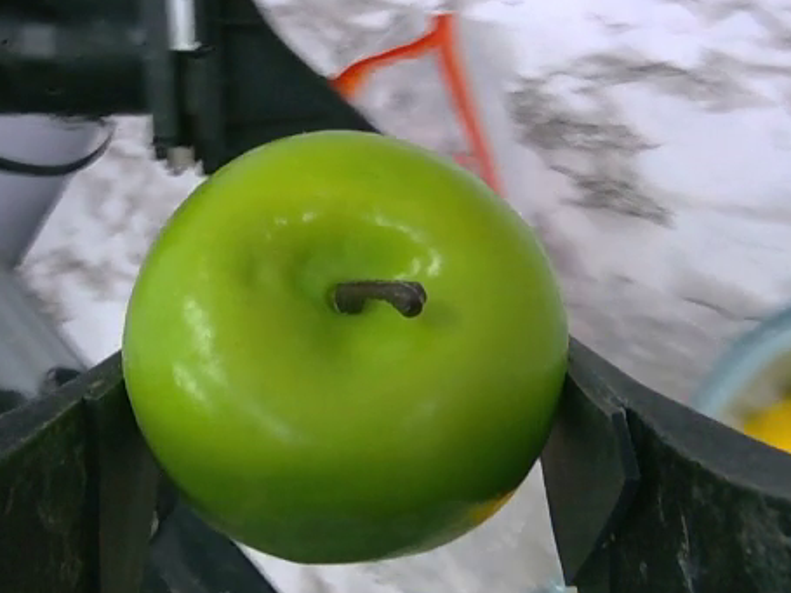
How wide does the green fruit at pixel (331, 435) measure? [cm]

about 6.7 centimetres

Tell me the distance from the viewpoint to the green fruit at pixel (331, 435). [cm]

about 9.2 centimetres

